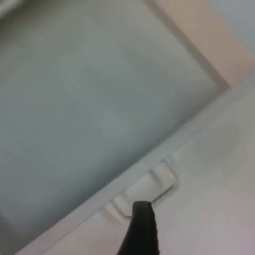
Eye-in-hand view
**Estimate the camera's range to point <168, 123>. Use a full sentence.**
The distance between the camera and point <168, 123> comes out to 14.1 in.

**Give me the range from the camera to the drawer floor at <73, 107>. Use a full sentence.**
Along the camera's viewing axis, the drawer floor at <73, 107> is 14.3 in out.

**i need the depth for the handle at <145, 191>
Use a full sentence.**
The handle at <145, 191> sits 13.2 in from the camera.

